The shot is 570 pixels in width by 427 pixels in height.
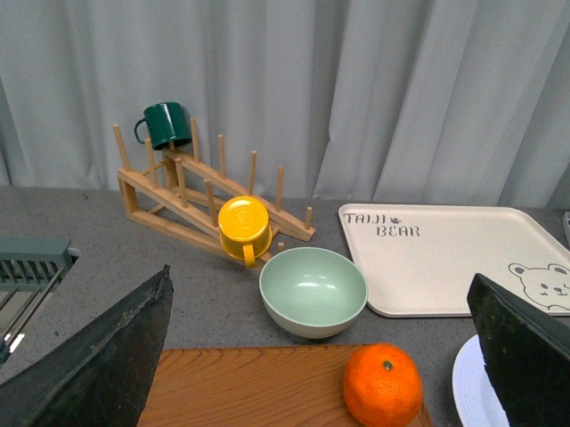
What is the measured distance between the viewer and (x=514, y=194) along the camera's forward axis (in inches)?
29.90

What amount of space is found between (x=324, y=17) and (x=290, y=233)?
0.362m

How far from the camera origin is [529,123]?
67.4cm

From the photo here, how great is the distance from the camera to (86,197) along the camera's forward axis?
71.0 centimetres

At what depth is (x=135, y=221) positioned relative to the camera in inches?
25.33

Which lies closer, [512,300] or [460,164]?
[512,300]

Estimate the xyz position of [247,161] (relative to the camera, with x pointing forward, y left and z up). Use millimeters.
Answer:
(696, 73, 112)

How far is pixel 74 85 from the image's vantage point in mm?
635

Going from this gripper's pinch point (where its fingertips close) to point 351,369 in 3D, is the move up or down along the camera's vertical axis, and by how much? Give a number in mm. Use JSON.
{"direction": "down", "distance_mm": 129}

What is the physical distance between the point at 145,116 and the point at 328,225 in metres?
0.387

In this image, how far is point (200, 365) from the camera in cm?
39.6

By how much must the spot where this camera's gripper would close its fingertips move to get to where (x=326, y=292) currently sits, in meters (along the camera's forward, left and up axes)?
(0.399, -0.048, -0.085)

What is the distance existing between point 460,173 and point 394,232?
199mm

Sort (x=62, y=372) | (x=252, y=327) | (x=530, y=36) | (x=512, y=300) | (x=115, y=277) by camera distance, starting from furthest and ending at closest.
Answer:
1. (x=530, y=36)
2. (x=115, y=277)
3. (x=252, y=327)
4. (x=512, y=300)
5. (x=62, y=372)

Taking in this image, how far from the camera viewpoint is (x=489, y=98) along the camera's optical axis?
0.631 meters

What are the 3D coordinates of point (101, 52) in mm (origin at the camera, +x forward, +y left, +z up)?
(594, 308, 282)

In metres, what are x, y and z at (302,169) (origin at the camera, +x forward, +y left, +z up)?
(0.705, -0.035, 0.098)

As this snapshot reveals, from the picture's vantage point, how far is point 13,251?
0.554 m

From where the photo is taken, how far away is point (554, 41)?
1.895 feet

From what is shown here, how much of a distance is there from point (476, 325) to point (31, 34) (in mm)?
744

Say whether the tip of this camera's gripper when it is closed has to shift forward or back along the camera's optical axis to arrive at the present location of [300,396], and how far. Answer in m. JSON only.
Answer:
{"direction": "forward", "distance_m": 0.273}

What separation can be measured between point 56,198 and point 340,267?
0.577m

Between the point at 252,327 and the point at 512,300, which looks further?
the point at 252,327

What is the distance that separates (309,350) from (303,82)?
433mm

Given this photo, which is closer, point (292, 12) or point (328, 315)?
point (328, 315)

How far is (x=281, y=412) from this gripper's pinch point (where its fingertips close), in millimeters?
314

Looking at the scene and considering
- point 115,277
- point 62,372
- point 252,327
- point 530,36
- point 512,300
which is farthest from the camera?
point 530,36
